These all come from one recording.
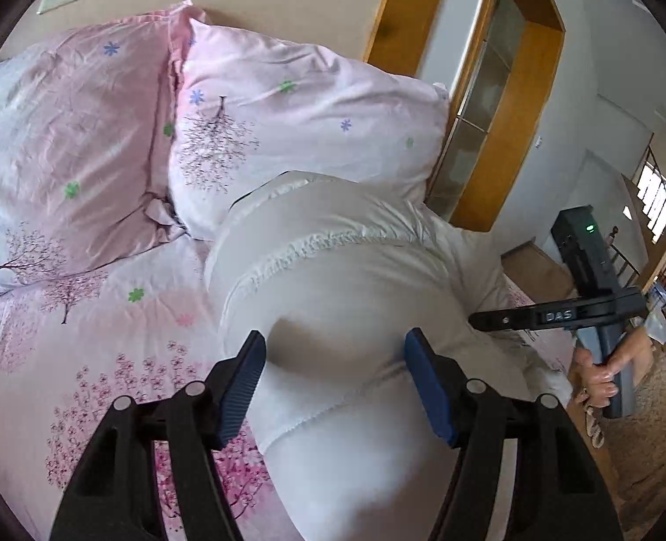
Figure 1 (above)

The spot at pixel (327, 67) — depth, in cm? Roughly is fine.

33 cm

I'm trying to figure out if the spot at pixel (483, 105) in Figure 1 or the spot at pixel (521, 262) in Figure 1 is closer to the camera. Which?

the spot at pixel (483, 105) in Figure 1

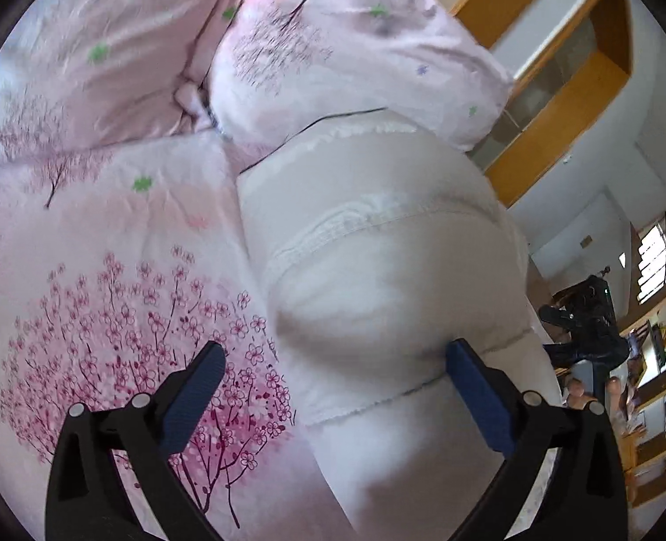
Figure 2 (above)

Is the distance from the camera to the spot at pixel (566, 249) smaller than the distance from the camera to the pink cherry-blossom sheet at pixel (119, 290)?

no

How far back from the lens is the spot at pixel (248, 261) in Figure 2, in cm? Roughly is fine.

24 cm

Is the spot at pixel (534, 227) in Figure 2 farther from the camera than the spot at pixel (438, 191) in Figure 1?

yes

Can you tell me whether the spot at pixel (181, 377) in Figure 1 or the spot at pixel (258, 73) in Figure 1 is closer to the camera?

the spot at pixel (181, 377) in Figure 1

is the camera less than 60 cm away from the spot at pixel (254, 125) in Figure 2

yes

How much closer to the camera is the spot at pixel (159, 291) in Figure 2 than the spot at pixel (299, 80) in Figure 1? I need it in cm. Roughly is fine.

14 cm

